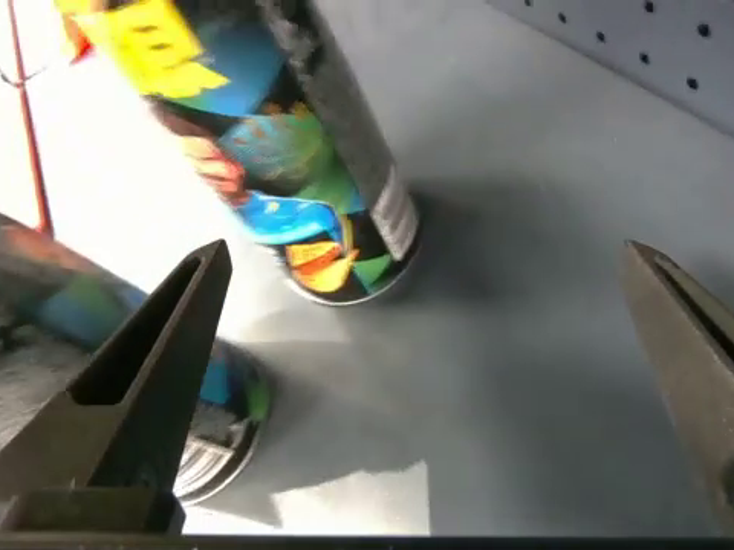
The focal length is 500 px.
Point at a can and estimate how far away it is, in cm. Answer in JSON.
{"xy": [236, 66], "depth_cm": 11.8}
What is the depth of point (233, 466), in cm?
18.2
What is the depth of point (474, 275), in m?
0.204
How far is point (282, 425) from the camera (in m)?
0.197
